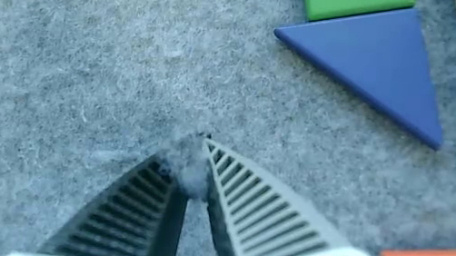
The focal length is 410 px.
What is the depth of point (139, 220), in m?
0.097
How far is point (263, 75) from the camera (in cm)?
15.1
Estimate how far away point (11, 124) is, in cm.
17.3
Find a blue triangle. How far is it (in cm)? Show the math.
Pixel: (374, 52)
Edge pixels: (355, 91), (413, 8)
Apparent size = sqrt((413 - 355)^2 + (91 - 8)^2) = 101 px
Physical size ≈ 3.3 cm
Depth = focal length * physical size / apparent size = 410 * 3.3 / 101 = 13.4 cm
